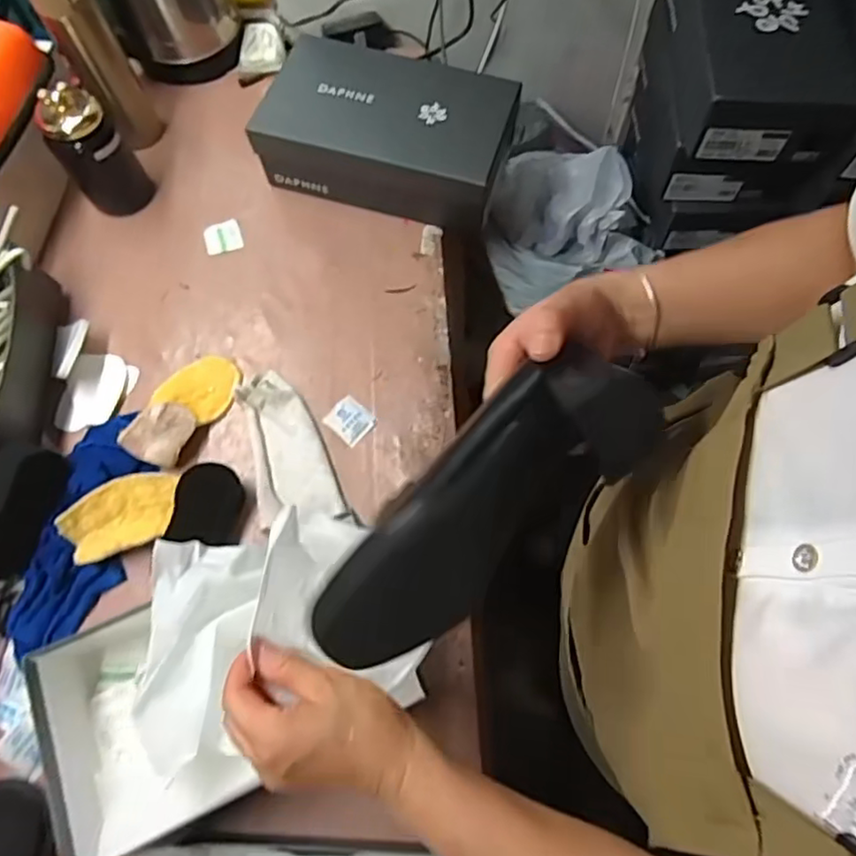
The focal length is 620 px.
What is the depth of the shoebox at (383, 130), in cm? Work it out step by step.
Opposite edges: (262, 100), (503, 161)
Actual size ≈ 32.4 cm
Apparent size = √((503 − 262)² + (161 − 100)²) = 249 px
Depth = focal length × actual size ÷ apparent size = 620 × 32.4 ÷ 249 = 80.7 cm
